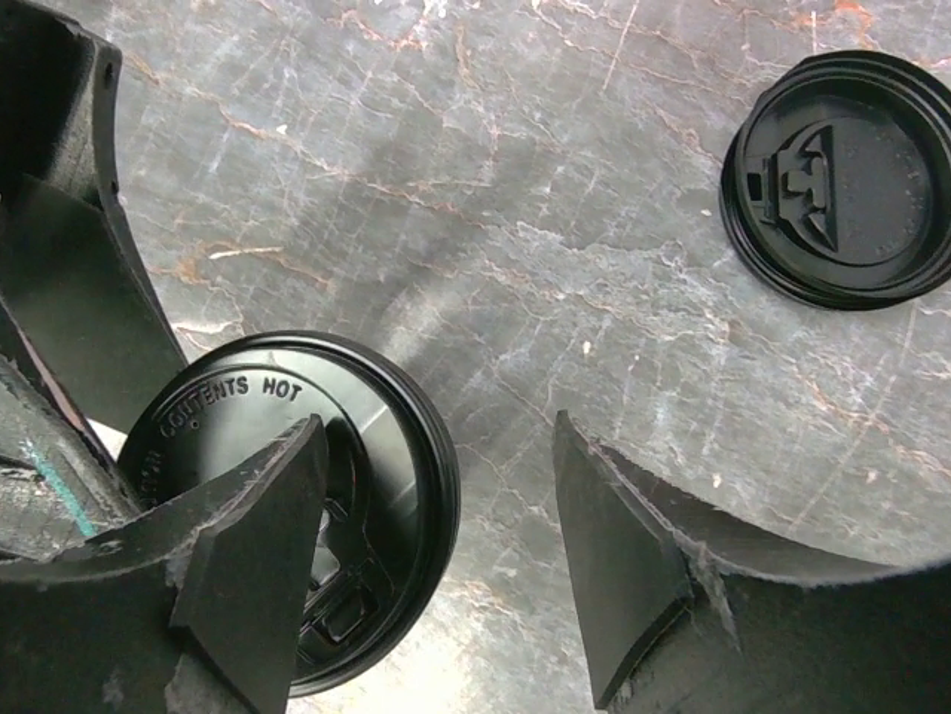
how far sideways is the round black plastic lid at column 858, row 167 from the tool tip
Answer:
Measured sideways from the fingers, the position of the round black plastic lid at column 858, row 167 is 15.7 centimetres right.
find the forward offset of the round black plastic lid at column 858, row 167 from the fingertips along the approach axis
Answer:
Along the tool axis, the round black plastic lid at column 858, row 167 sits beyond the tool tip by 12.6 centimetres.
